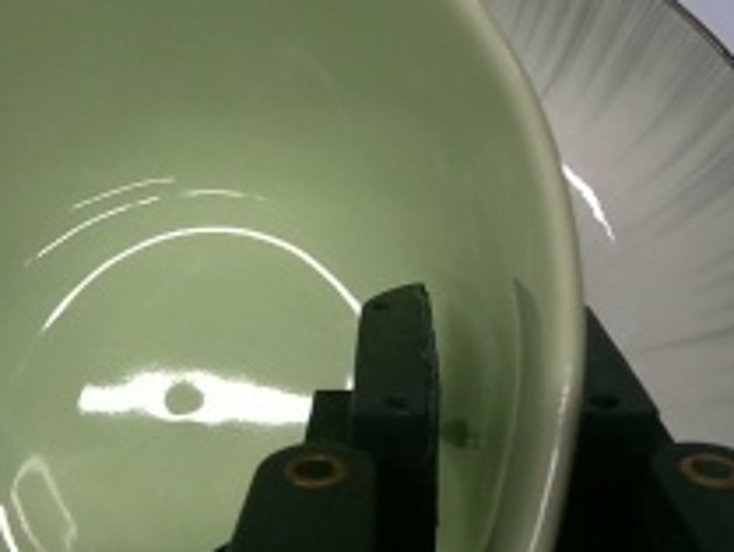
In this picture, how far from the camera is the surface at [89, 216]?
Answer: ~124 millimeters.
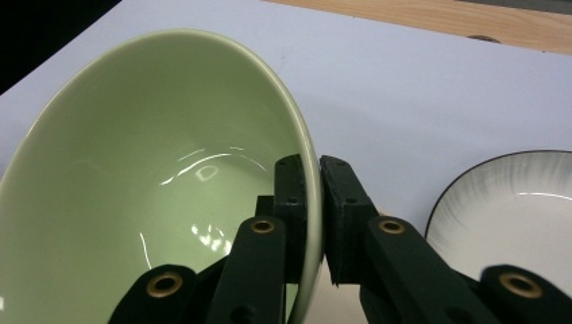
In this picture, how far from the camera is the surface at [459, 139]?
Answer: ~251 millimeters.
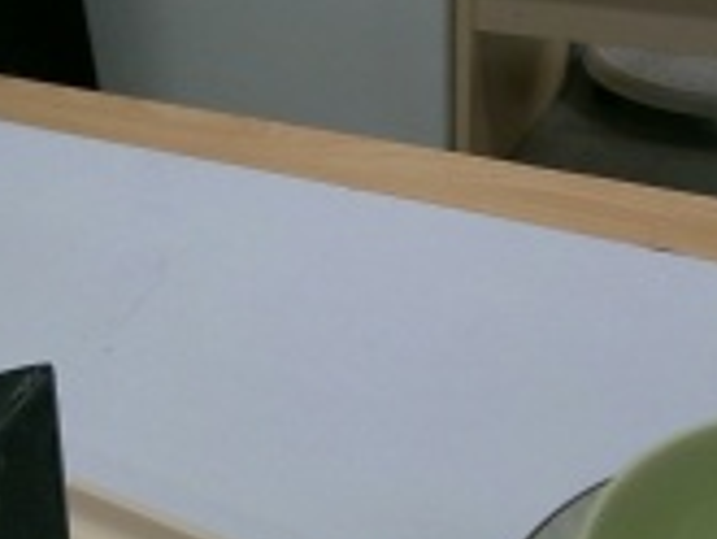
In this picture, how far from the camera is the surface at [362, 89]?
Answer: ~1576 millimeters.
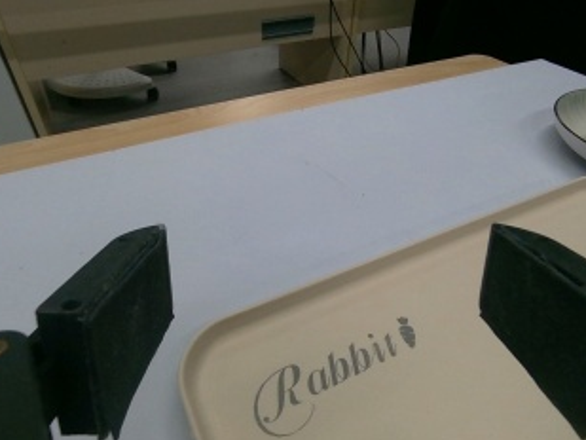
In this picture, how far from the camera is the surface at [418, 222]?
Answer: ~313 millimeters.
